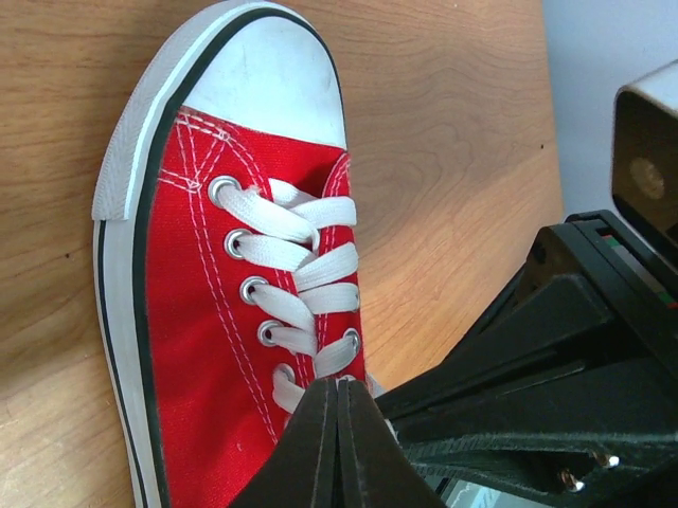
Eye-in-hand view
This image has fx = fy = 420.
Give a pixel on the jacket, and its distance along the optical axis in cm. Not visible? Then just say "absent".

absent

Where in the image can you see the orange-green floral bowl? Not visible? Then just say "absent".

absent

Looking at this photo, what's the depth of the point at 264,135 (cm)? Tell me briefly.

About 13.1 centimetres.

Along the viewing direction, how far away is the white toe cap (cm)? Tell me briefly. Not visible? Then just say "absent".

13.0 centimetres.

